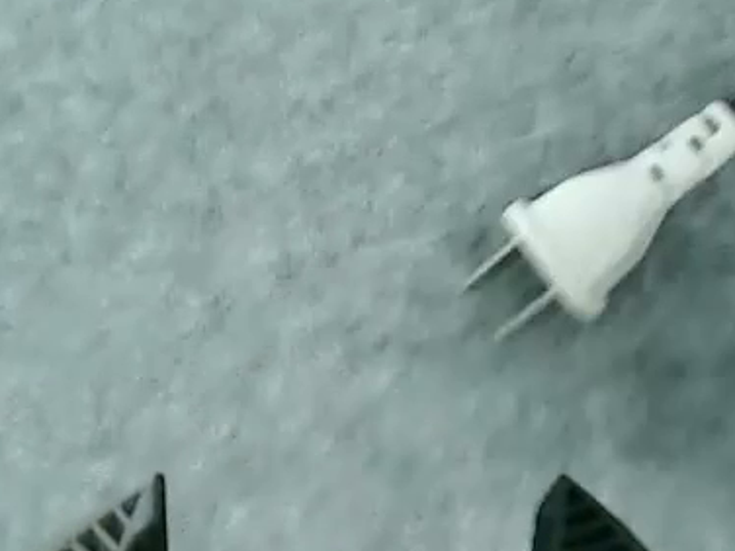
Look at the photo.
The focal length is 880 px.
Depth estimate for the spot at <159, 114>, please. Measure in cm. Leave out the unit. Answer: 23.0
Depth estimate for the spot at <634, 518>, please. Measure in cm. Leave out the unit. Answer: 16.7
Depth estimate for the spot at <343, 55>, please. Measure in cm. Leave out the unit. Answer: 20.8
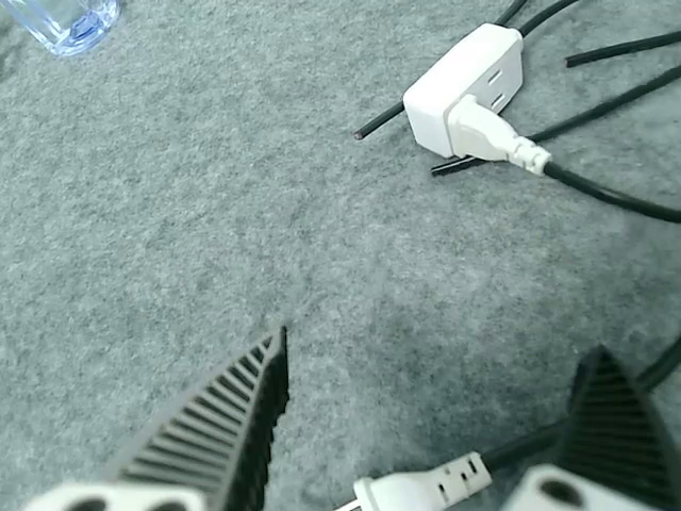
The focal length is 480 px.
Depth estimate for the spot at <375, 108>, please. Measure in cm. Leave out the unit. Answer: 20.0
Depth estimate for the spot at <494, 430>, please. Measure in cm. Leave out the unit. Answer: 14.2
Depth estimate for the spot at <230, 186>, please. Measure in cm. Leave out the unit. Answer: 20.6
